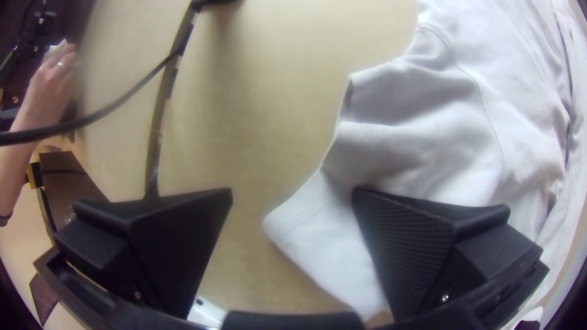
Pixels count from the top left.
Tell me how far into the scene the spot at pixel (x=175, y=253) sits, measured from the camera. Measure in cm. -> 5.7 cm.
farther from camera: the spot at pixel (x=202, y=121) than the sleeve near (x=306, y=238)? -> Yes.
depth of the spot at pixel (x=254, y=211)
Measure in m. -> 0.134 m.
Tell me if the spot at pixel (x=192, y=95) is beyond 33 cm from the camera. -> No.
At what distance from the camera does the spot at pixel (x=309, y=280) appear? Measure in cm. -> 12.8 cm.
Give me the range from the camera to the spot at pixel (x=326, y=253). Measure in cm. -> 9.9 cm.
